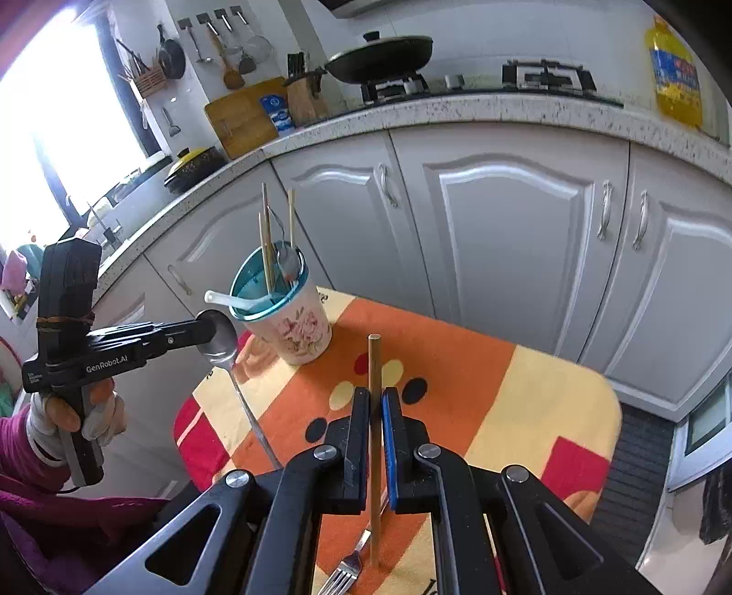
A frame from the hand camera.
Taking depth into account, what's the distance between point (549, 347) and point (341, 444)?
Approximately 71.4 centimeters
Check: point (549, 347) nearer than 30 centimeters to camera?
Nope
Given 160 centimeters, is point (260, 148) nearer the camera than that?
Yep
Tell me the distance from the camera to point (235, 437).
Approximately 34.6 centimeters
Kindly provide the distance between point (260, 148) and point (341, 321).
Approximately 65.3 centimeters
